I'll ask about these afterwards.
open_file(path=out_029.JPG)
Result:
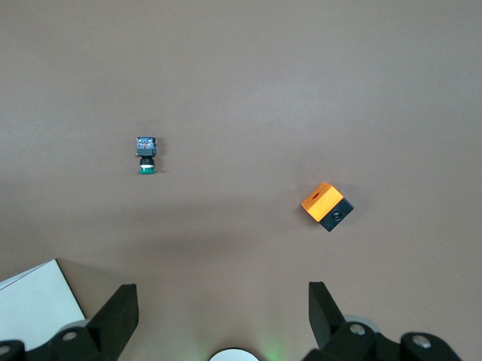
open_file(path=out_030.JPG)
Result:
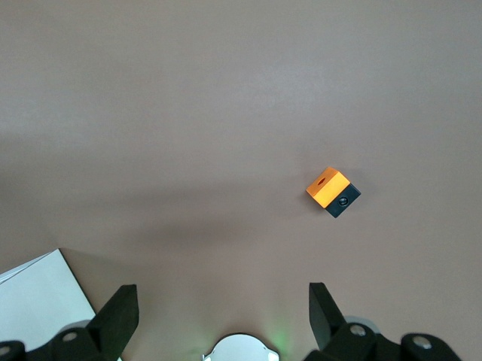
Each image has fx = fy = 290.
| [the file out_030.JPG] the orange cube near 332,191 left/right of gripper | right |
